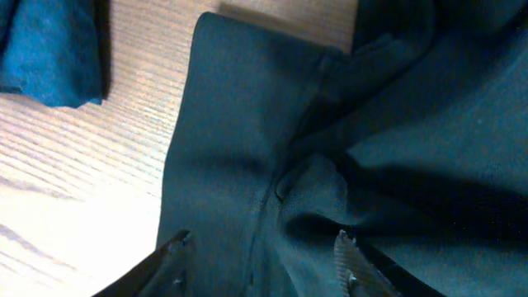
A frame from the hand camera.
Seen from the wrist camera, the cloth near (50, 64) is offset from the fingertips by 10.4 centimeters left.
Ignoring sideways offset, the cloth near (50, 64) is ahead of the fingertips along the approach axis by 6.3 centimeters.
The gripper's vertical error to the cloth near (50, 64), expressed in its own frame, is 5.2 centimeters up.
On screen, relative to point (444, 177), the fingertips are lower.
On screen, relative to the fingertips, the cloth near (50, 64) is higher.
